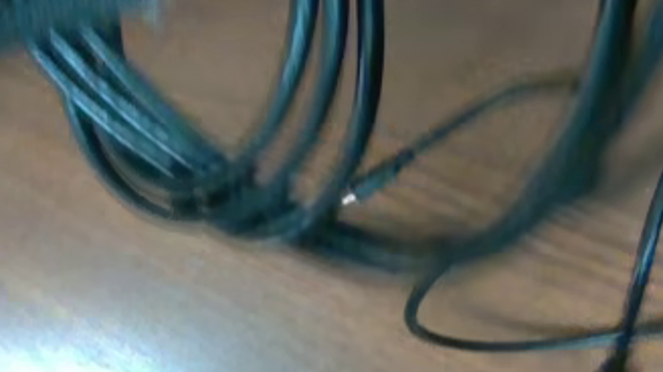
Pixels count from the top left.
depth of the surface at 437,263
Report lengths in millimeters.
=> 378 mm.
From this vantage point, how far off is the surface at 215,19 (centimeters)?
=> 56.1 cm.
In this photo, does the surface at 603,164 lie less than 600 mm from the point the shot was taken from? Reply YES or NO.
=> YES.
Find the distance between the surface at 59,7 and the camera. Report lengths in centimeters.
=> 14.7 cm.
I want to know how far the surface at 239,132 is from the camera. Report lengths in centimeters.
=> 49.6 cm.
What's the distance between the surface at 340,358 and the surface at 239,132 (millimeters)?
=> 196 mm.
